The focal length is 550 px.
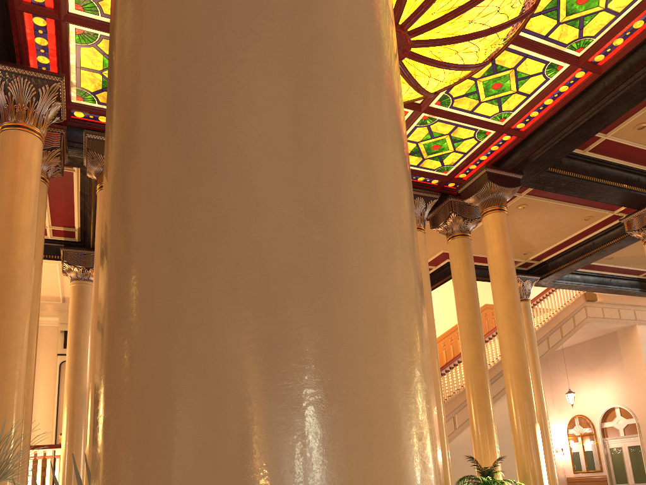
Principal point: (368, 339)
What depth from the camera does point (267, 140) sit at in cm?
49

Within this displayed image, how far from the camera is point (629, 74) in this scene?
6.02 m

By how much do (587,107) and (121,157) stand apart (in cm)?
711

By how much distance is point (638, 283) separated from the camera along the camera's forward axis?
13.9 meters

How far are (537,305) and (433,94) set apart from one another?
32.5ft

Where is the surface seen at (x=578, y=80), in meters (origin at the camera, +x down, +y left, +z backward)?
(-2.98, -2.40, -6.30)

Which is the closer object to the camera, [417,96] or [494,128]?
[417,96]

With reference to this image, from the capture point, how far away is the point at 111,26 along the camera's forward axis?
62 cm

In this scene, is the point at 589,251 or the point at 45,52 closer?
the point at 45,52

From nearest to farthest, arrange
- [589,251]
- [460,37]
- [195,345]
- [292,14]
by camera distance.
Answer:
[195,345] < [292,14] < [460,37] < [589,251]

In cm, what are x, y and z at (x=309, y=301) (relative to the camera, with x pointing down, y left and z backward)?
(-3, 5, -46)

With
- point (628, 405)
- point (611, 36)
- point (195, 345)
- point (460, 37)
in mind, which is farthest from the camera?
point (628, 405)

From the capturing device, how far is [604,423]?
17707 millimetres

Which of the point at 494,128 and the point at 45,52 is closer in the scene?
the point at 45,52

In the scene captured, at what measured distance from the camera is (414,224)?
0.61 metres

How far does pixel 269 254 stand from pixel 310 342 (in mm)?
82

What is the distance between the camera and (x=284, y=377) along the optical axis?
1.43 feet

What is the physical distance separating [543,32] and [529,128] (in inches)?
63.8

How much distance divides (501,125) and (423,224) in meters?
1.67

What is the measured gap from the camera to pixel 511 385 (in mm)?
6957

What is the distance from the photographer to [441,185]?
8272 millimetres

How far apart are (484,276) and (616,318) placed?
21.5 feet

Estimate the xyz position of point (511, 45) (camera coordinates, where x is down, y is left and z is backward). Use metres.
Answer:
(-3.05, -1.46, -5.67)
